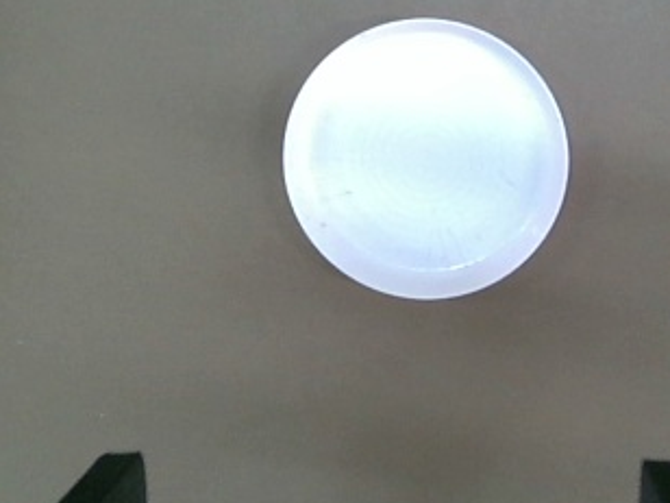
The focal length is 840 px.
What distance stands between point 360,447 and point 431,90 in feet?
0.857

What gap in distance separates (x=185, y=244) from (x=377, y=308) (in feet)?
0.454

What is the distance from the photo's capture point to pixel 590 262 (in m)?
0.555

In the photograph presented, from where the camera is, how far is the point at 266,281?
1.965 feet

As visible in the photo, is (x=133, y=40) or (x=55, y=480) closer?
(x=133, y=40)

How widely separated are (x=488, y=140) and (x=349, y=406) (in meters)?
0.215

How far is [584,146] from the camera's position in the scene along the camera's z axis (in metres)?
0.534

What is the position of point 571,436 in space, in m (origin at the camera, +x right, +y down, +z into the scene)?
(0.167, 0.131, 0.592)

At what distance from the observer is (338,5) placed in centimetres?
53.7

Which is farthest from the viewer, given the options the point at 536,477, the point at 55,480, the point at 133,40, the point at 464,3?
the point at 55,480

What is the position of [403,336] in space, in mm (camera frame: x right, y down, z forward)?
(49, 58, 593)

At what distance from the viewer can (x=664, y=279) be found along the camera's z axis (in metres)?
0.550

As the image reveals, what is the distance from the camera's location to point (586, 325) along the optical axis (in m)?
0.568

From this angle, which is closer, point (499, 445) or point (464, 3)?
point (464, 3)

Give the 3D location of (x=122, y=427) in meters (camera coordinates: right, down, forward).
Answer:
(-0.150, 0.126, 0.648)

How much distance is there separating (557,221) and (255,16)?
0.788 ft

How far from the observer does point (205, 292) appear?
1.996 ft

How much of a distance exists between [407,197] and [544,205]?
0.091m

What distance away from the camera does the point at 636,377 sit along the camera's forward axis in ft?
1.878

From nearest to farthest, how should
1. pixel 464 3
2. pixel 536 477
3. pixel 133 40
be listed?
1. pixel 464 3
2. pixel 133 40
3. pixel 536 477

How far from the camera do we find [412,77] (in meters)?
0.535

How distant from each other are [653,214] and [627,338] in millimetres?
89

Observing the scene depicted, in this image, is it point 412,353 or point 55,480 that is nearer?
point 412,353
